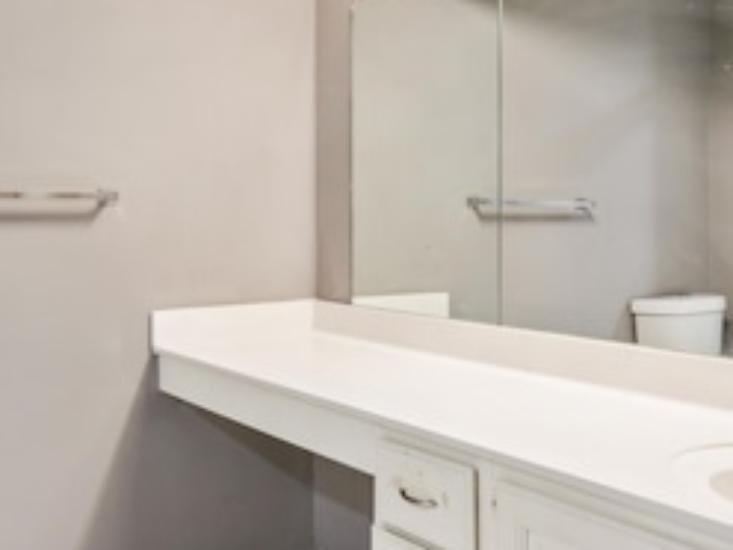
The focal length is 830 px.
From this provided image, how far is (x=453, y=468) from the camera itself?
1.45m

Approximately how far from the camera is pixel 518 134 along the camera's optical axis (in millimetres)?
2178

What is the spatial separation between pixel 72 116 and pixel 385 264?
3.25ft

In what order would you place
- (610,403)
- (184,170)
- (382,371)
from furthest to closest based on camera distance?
1. (184,170)
2. (382,371)
3. (610,403)

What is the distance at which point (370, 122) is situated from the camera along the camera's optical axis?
2.53m

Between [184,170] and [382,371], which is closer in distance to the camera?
[382,371]

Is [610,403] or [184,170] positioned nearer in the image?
[610,403]

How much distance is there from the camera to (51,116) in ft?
7.14

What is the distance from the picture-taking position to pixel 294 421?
1856 mm

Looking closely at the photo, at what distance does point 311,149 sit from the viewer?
2.69 metres

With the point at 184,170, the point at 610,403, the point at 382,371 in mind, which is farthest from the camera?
the point at 184,170

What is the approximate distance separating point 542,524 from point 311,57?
1.81 m

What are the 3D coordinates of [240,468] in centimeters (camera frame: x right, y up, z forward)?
(-41, -60, 262)

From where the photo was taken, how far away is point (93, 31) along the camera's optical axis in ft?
7.32

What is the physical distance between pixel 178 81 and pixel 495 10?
36.4 inches

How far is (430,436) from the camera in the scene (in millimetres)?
1475

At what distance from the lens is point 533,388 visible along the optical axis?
185 centimetres

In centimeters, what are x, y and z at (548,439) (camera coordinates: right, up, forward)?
(30, -27, 143)

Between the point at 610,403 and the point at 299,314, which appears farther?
the point at 299,314

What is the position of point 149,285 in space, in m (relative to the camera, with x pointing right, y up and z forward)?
(-0.64, -0.03, 2.38)

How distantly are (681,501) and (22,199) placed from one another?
5.67 feet

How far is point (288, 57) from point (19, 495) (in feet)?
4.98

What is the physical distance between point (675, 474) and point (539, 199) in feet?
3.26
